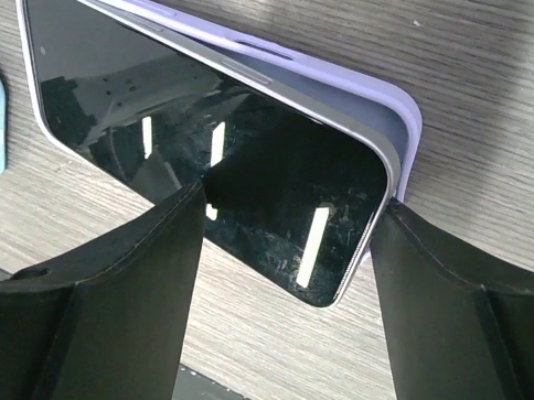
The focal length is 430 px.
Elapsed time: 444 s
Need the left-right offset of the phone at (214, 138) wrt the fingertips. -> 0.022 m left
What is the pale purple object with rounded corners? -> It is a phone case.
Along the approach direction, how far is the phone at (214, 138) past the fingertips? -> approximately 0.008 m
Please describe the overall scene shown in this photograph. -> Two dark gripper fingers reach in from the lower part of the view towards an object lying at an angle on a grey, wood-grained surface. The object has a glossy black face with bright reflections, and a lilac case sits partly beneath it. A small light-blue item is partly visible at the left edge.
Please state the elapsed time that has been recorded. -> 444 s
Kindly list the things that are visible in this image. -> A smartphone, a lilac phone case, two dark gripper fingers, a wood-grained surface and part of a light-blue item are visible.
